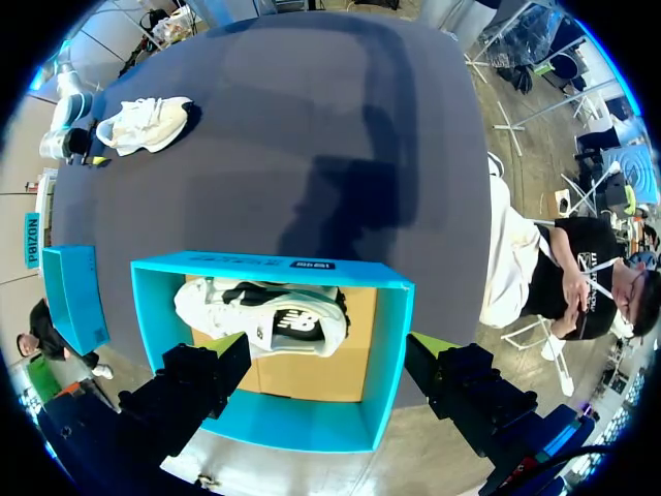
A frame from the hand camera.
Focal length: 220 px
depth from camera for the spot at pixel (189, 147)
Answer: 33.4 cm.
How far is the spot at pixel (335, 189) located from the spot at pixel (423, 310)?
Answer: 26.5 cm.
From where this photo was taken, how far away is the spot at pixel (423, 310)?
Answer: 36.3 cm.
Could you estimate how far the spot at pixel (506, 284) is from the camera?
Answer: 36.0 cm.
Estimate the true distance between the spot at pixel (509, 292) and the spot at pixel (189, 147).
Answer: 73.9 cm.
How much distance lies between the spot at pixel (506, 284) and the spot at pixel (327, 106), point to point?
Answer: 51.5 cm.
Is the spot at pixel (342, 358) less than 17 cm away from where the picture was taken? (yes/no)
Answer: No.
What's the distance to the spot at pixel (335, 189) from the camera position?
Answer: 34.4 cm.
